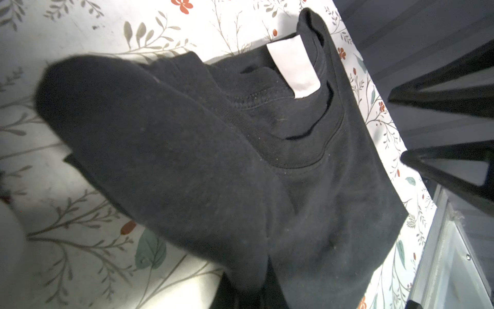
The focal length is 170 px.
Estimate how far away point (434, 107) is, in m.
0.130
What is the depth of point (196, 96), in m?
0.112
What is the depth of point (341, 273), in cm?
13.8
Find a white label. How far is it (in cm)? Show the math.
Pixel: (287, 50)
Edge pixels: (282, 40), (307, 96)
Size in pixels = sqrt((307 - 282)^2 + (96 - 40)^2) = 61 px
Real size: about 5.7 cm
Distance from the camera = focal length * real size / size in pixels = 170 * 5.7 / 61 = 15.9 cm
